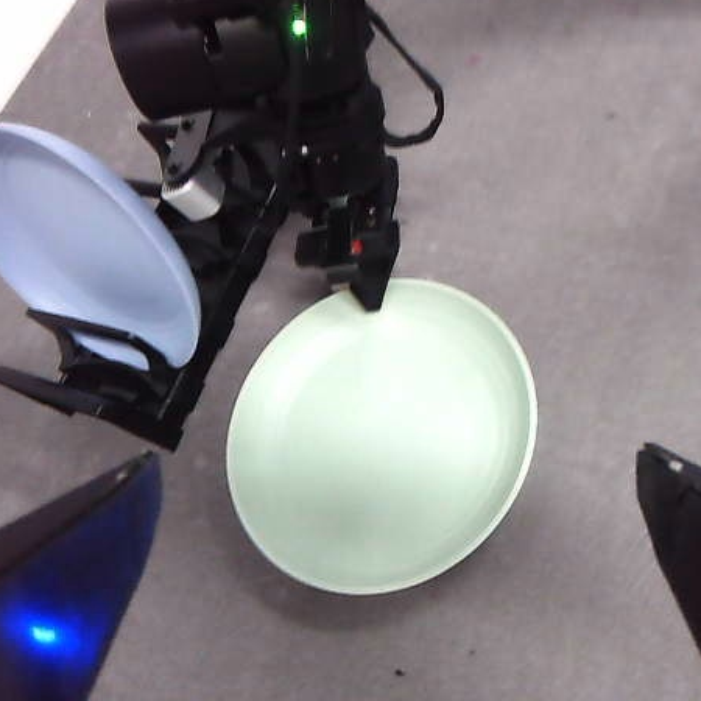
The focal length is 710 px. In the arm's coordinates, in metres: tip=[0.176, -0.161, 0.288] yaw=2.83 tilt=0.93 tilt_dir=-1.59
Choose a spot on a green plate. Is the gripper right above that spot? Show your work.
Green plate: pixel (382, 438)
Spot straight below the gripper: (604, 636)
Error right in the image ≈ -0.119 m
Error up in the image ≈ 0.120 m
Image right, in the arm's axes = (cos(yaw), sin(yaw)) = (cos(2.83), sin(2.83)) = (-0.952, 0.307)
Image up, in the arm's axes = (-sin(yaw), cos(yaw)) = (-0.307, -0.952)
Move = error right × image right + error up × image up = -0.119 × (-0.952, 0.307) + 0.120 × (-0.307, -0.952) = (0.076, -0.151) m
Target = tip + move = (0.176, -0.161) + (0.076, -0.151) = (0.252, -0.312) m
Length of the move = √(0.076² + (-0.151)²) = 0.169 m
Lined up (within 0.02 m)? 0.169 ≥ 0.02, so no
